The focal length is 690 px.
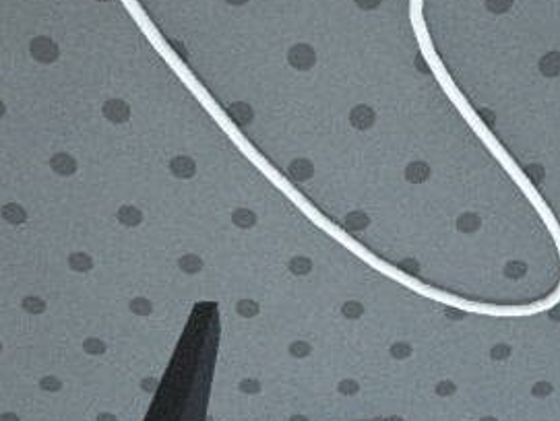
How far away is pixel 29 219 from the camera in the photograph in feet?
0.854

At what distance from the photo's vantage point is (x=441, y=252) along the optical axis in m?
0.257

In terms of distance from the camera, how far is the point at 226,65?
22.4 cm

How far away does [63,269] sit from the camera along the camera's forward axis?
0.271 metres

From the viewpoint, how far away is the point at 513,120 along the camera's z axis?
0.227 metres

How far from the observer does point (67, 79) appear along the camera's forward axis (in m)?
0.231
